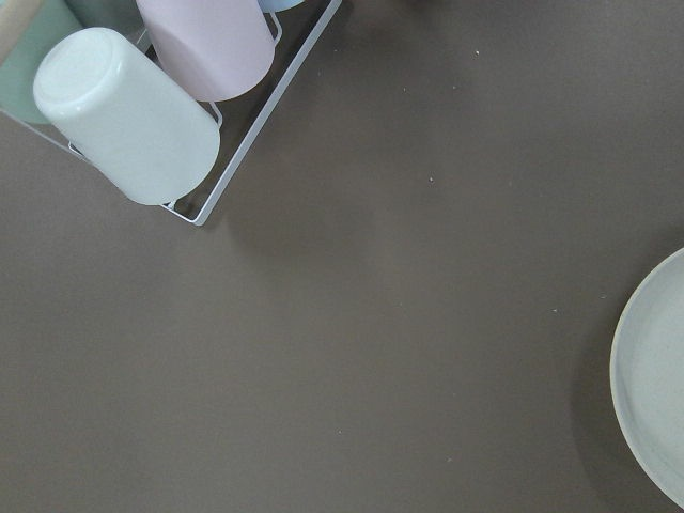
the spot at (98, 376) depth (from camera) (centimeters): 39
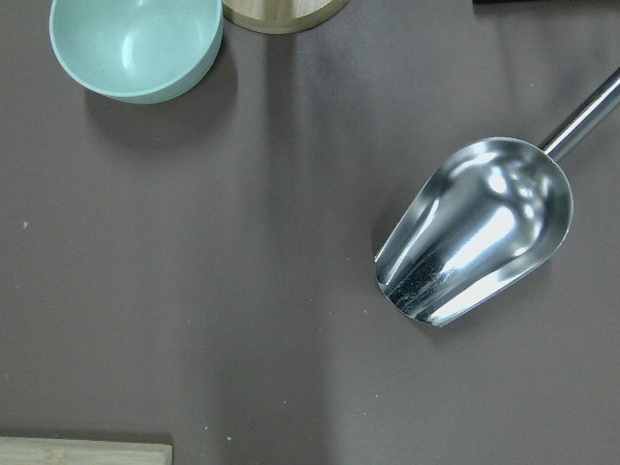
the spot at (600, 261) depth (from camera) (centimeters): 34
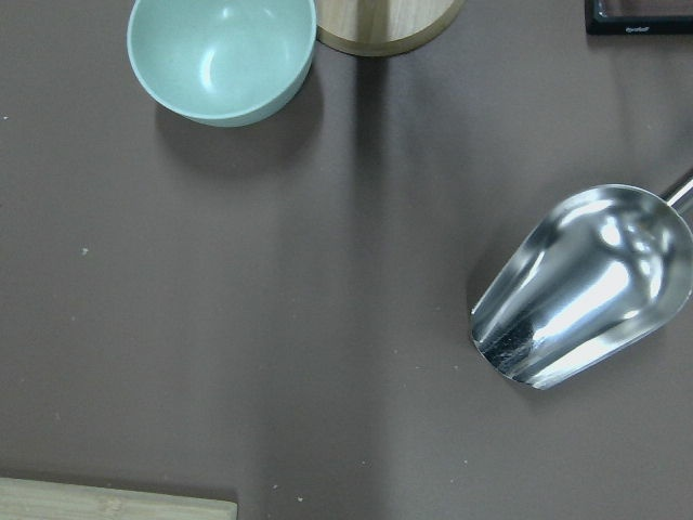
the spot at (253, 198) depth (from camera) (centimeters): 39
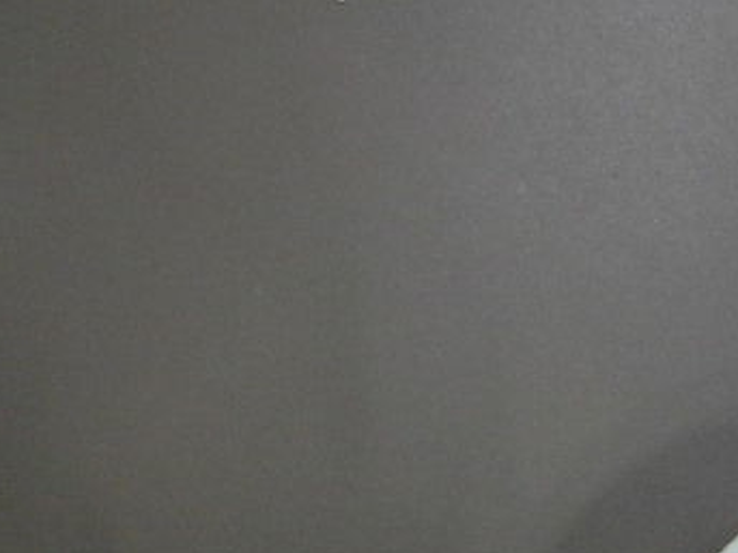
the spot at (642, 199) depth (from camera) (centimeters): 24
